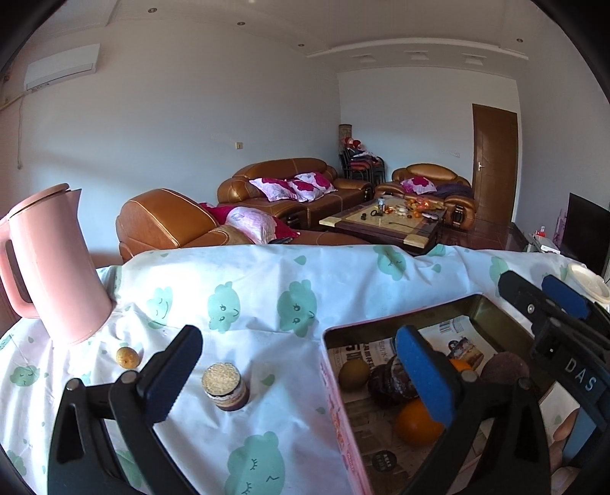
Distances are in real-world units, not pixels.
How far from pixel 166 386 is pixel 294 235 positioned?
1512 mm

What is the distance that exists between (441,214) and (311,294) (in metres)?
2.052

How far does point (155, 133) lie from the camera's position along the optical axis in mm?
1717

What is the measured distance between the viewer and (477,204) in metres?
3.105

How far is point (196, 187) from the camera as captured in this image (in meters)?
2.266

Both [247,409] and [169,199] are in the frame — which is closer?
[247,409]

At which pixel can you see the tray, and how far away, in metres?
(400,316), 0.196 metres

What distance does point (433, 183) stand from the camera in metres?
3.071

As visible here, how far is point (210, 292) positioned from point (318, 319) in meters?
0.135

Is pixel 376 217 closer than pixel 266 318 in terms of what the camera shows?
No

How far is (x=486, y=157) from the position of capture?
2698mm

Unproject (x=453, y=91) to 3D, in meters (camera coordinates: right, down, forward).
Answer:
(2.680, -2.915, 2.542)

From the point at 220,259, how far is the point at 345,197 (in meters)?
2.721

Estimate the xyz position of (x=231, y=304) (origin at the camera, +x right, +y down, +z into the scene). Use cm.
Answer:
(-7.9, 5.2, 26.7)

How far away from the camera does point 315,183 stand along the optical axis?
2.853 meters

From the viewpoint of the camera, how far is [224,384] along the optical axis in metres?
0.156

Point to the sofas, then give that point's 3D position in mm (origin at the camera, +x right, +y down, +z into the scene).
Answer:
(290, 190), at (-82, -732, 2385)

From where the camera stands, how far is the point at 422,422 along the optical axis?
11.2 centimetres

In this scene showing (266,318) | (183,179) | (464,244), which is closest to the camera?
(266,318)
